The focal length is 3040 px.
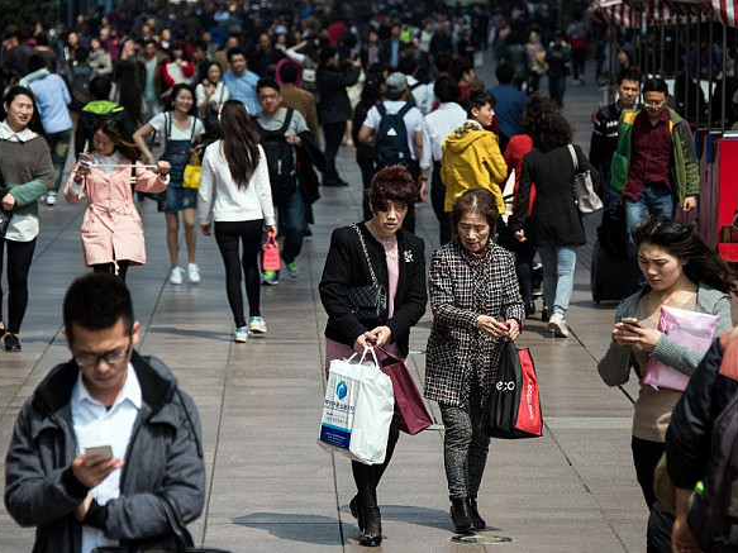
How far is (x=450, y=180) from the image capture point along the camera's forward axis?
2186cm

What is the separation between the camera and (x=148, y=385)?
709cm

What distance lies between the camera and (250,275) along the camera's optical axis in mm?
20501

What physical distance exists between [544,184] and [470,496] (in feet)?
27.1

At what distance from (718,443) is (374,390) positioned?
427cm

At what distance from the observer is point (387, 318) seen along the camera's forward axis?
12375mm

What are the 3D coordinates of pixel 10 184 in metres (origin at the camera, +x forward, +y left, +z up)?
(19.24, 2.27, 0.59)

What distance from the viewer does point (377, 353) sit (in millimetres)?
12296

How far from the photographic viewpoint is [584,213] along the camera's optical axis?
20785 millimetres

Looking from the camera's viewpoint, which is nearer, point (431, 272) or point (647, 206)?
point (431, 272)

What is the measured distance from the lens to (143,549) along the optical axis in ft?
22.8

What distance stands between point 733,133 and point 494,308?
43.9ft

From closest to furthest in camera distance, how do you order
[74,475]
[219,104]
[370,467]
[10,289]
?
[74,475] < [370,467] < [10,289] < [219,104]

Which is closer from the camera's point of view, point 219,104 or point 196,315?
point 196,315

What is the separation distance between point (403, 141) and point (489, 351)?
1458cm

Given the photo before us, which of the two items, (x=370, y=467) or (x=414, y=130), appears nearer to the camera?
(x=370, y=467)

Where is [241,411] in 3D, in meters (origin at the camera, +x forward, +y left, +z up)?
(16.50, 0.69, -0.74)

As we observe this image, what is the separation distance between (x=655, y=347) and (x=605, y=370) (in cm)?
65

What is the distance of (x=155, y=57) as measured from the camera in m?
50.1

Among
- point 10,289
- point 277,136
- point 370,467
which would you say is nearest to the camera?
point 370,467

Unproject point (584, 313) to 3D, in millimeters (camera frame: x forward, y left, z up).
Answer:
(22487, -1594, -272)

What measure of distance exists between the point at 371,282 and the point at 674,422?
4.59 metres

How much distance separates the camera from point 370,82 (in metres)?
33.2
